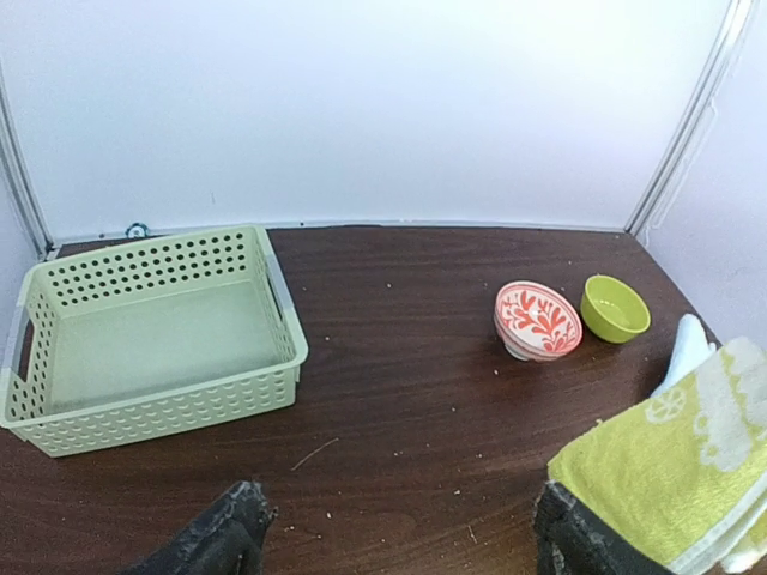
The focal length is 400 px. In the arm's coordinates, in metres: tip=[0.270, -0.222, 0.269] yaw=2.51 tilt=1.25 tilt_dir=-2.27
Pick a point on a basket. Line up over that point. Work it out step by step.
Basket: at (171, 334)
Spot straight below the gripper: below the image
Error right in the image ≈ -0.211 m
Error up in the image ≈ 0.240 m
Image right, in the arm's axes = (cos(yaw), sin(yaw)) = (cos(2.51), sin(2.51)) = (-0.807, 0.590)
Image up, in the arm's axes = (-sin(yaw), cos(yaw)) = (-0.590, -0.807)
Move = error right × image right + error up × image up = -0.211 × (-0.807, 0.590) + 0.240 × (-0.590, -0.807) = (0.029, -0.318) m
Goal = tip + move = (0.270, -0.222) + (0.029, -0.318) = (0.299, -0.540) m
Distance to move = √(0.029² + (-0.318)²) = 0.319 m
Lined up before moving (within 0.02 m)? 0.319 ≥ 0.02, so no
